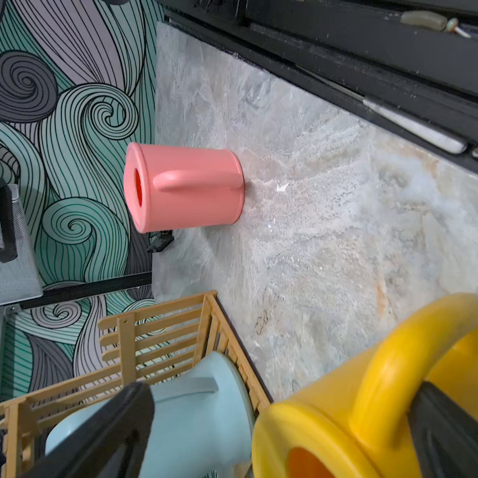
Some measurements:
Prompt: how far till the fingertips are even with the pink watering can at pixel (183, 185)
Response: about 20.1 centimeters

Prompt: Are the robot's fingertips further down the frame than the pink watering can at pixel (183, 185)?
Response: yes

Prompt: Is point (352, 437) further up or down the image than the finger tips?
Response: down

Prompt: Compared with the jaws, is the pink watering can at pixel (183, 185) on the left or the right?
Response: left

